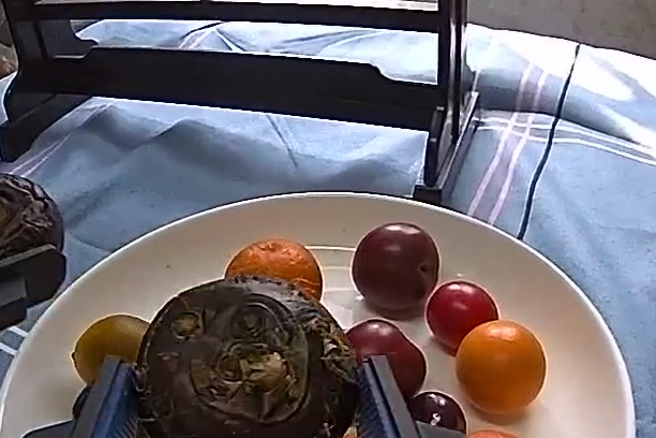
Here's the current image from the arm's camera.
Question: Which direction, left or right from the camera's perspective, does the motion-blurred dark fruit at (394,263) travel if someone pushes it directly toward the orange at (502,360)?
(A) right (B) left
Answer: A

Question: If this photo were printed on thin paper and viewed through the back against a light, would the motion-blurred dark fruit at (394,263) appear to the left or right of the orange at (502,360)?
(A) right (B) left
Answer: A

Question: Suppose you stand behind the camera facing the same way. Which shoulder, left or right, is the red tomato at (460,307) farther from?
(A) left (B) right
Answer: A

